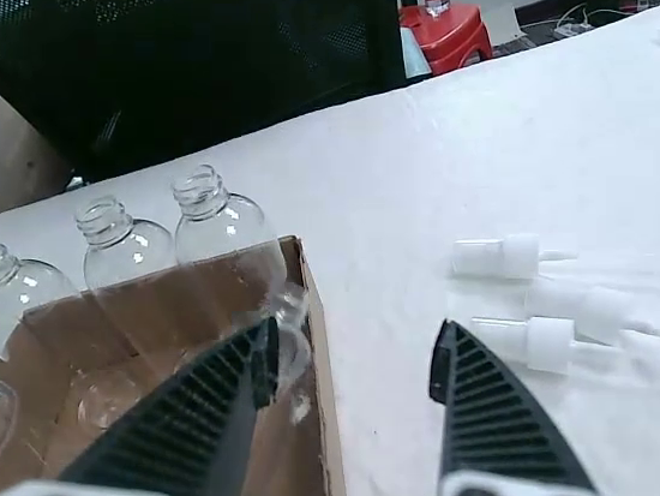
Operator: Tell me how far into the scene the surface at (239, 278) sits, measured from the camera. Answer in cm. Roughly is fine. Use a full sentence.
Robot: The surface at (239, 278) sits 26 cm from the camera.
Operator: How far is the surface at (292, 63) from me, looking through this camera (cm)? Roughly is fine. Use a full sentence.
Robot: Measured from the camera, the surface at (292, 63) is 66 cm away.
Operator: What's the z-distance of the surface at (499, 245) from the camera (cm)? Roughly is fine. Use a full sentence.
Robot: Relative to the camera, the surface at (499, 245) sits at a depth of 30 cm.
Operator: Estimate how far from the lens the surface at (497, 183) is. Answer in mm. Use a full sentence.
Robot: Along the camera's viewing axis, the surface at (497, 183) is 363 mm out.
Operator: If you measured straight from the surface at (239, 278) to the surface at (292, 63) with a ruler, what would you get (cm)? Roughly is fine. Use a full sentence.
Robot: distance from the surface at (239, 278) to the surface at (292, 63) is roughly 47 cm
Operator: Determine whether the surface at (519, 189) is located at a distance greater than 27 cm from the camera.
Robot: yes
